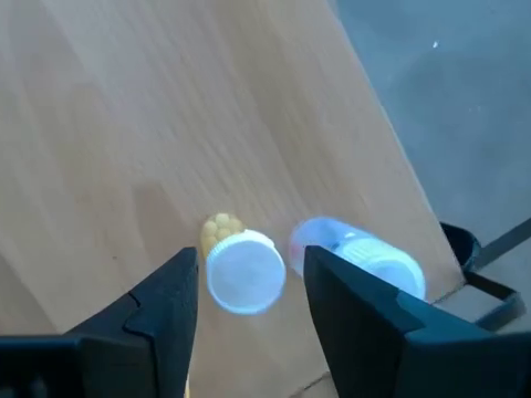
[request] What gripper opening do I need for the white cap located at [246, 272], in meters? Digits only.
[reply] 0.025
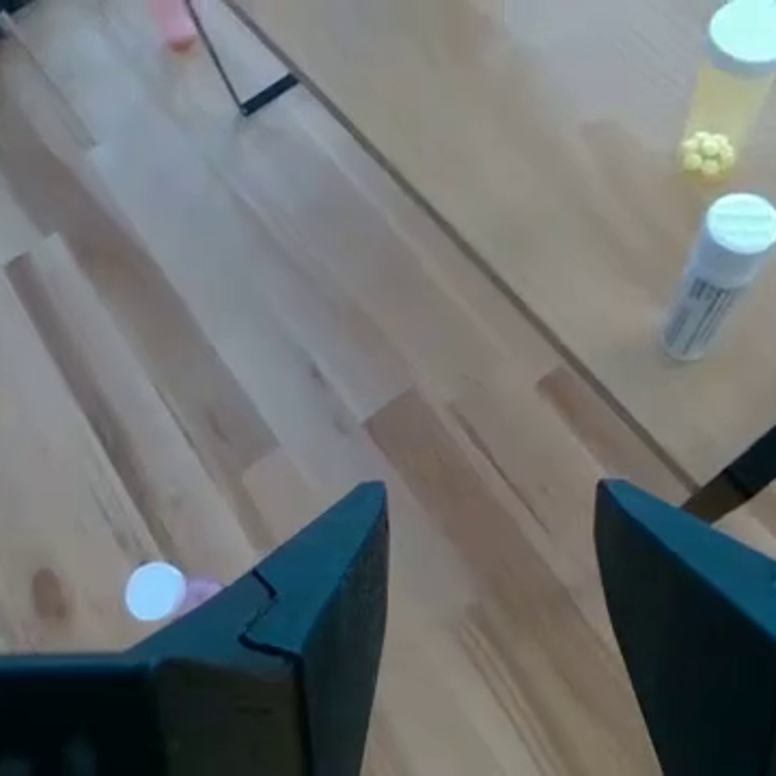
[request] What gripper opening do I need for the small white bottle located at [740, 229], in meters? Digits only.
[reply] 0.017
